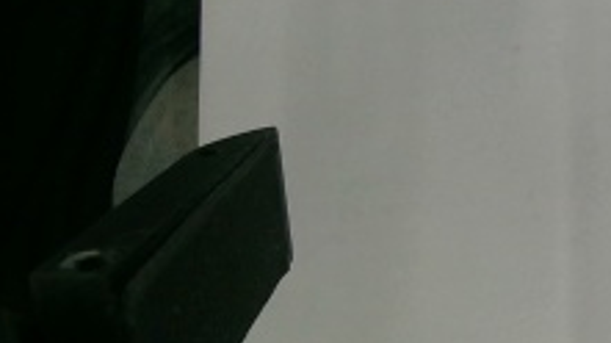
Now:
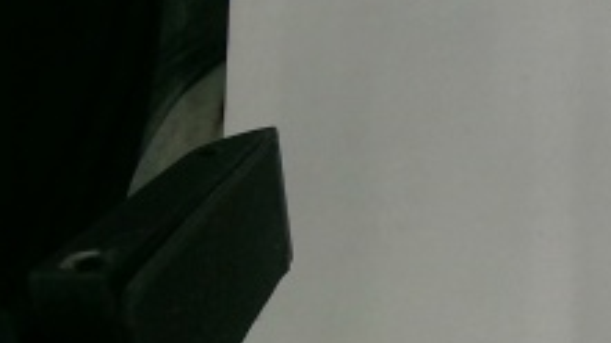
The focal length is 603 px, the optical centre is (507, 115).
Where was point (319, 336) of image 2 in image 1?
[303, 327]
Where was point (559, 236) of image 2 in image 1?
[556, 219]
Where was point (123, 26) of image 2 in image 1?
[104, 5]
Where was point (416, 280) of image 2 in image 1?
[403, 268]
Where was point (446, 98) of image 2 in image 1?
[433, 72]
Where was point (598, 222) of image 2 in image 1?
[598, 203]
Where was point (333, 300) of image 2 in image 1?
[316, 289]
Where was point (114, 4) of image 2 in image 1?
out of view
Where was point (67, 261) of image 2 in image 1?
on the gripper
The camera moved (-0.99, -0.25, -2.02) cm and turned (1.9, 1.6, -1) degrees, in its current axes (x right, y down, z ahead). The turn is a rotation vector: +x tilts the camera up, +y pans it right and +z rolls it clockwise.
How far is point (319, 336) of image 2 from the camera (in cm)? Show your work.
Same point in image 1: (303, 327)
Lens distortion: small
Corrected for the turn = (303, 327) rotated by (-1.9, -1.6, 1) degrees = (277, 348)
Disparity in x = 277 - 319 = -42 px
Pixels from centre = 277 - 507 = -230 px
Depth = (focal length * move right - pixels from centre * move ahead) / disparity = (603 * (-0.99) - (-230) * (-2.02)) / (-42) = (-596.97 - 464.6) / (-42) = -1061.57 / (-42) = 25.3 cm
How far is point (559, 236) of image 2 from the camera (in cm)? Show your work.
Same point in image 1: (556, 219)
Lens distortion: small
Corrected for the turn = (556, 219) rotated by (-1.9, -1.6, 1) degrees = (537, 240)
Disparity in x = 537 - 559 = -22 px
Pixels from centre = 537 - 507 = 30 px
Depth = (focal length * move right - pixels from centre * move ahead) / disparity = (603 * (-0.99) - 30 * (-2.02)) / (-22) = (-596.97 - (-60.6)) / (-22) = -536.37 / (-22) = 24.4 cm
